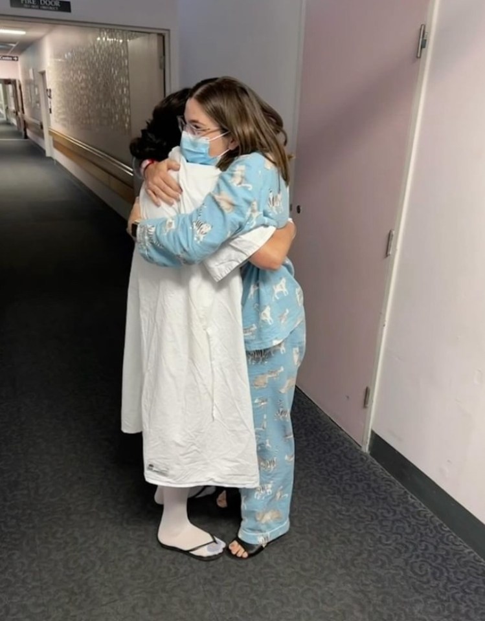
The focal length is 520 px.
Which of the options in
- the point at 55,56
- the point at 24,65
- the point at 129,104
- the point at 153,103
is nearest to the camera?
the point at 153,103

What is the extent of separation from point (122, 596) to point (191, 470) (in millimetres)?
459

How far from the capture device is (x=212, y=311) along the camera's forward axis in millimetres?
1424

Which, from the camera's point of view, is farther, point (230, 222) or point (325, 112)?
point (325, 112)

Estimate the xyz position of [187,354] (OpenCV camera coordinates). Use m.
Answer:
(-0.16, 0.12, 1.46)

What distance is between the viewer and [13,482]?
2.07 metres

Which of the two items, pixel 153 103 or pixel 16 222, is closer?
pixel 153 103

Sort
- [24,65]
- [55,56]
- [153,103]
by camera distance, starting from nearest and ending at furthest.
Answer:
[153,103], [55,56], [24,65]

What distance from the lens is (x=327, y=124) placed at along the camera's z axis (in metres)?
2.26

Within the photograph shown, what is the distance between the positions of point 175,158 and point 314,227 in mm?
1202

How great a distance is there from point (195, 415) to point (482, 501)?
105cm

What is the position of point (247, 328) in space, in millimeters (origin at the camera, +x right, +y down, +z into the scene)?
(15, 53, 1494)

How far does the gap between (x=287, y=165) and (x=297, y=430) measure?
1.44m

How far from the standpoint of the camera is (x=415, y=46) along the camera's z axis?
1.76 metres

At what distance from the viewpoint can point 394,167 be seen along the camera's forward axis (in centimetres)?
193

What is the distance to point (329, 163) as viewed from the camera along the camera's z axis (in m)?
2.29

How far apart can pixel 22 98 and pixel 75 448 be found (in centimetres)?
1683

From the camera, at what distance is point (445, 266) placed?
1787 millimetres

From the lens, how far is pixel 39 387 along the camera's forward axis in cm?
274

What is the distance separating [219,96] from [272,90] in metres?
1.53

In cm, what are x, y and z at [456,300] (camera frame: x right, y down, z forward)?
(73, -3, 176)

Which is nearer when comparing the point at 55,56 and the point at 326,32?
the point at 326,32

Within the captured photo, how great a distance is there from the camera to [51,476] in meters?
2.11
